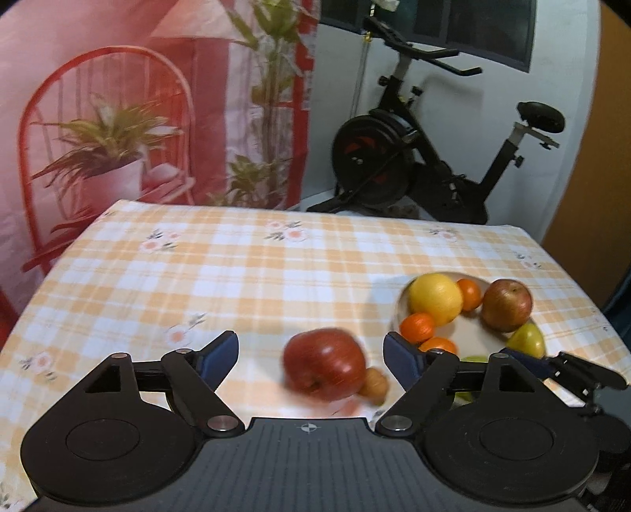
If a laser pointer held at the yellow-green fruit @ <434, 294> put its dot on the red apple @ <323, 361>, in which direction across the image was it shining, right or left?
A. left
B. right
A. left
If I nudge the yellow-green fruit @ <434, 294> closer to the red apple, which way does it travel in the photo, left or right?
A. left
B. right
A. left
